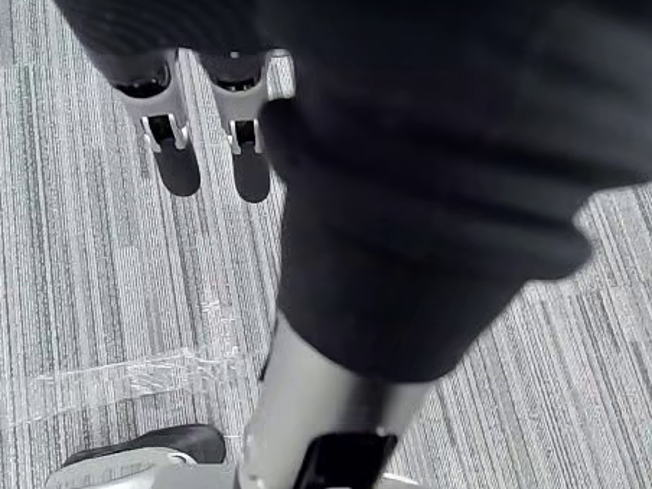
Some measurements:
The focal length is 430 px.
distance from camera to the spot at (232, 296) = 24.1 inches
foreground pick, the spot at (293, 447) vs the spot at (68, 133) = The spot at (293, 447)
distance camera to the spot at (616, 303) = 29.9 inches
